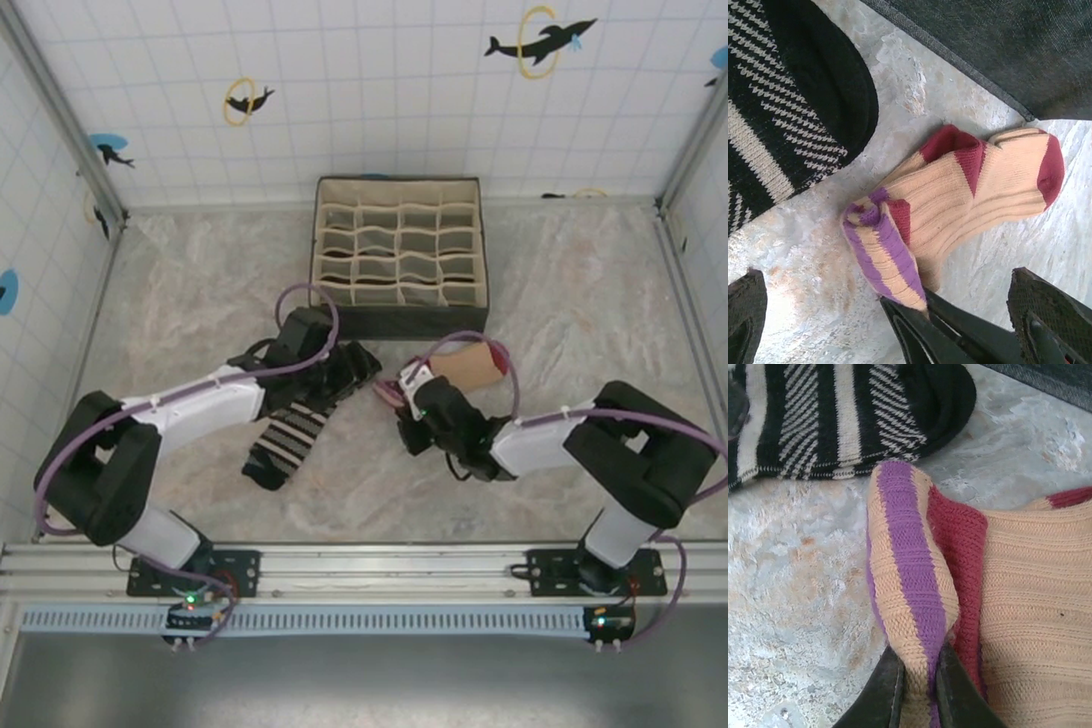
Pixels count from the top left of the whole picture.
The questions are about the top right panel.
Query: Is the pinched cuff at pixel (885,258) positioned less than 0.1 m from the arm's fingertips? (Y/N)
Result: Y
